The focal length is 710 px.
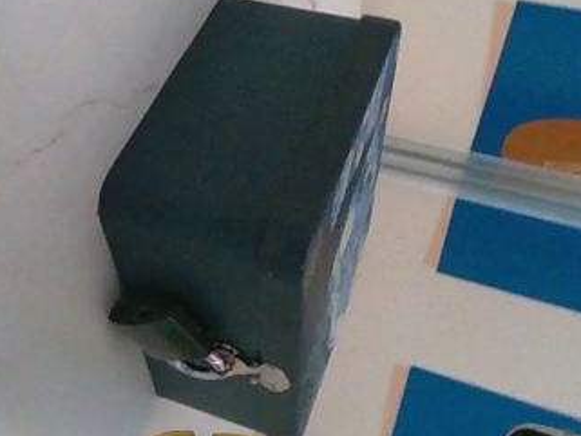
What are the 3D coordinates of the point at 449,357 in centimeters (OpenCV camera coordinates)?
(16.7, 14.8, 79.0)

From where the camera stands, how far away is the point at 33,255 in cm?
20.3

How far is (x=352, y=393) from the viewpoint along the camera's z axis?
2.541 feet

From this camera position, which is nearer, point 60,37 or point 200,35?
point 60,37

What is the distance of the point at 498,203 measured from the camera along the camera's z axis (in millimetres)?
854

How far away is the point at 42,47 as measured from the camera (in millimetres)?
180

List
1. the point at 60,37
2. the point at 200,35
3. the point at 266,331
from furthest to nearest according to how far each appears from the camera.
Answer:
the point at 200,35 > the point at 266,331 > the point at 60,37

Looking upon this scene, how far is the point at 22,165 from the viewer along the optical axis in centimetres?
18.5

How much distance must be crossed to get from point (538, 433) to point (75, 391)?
0.530 feet

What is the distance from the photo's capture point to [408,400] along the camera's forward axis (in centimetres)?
77.1

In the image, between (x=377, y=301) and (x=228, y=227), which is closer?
(x=228, y=227)

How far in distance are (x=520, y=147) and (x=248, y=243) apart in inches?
25.16

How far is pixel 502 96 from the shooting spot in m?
0.731

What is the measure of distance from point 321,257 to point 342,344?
0.568m

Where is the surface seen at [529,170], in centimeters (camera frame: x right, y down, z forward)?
(26.4, -5.3, 83.6)

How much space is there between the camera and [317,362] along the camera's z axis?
319 mm

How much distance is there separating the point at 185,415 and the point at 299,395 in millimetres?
155

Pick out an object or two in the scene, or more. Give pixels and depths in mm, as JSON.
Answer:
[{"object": "dark painted tin", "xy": [248, 199], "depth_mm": 229}, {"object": "padlock", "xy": [158, 319], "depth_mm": 256}]
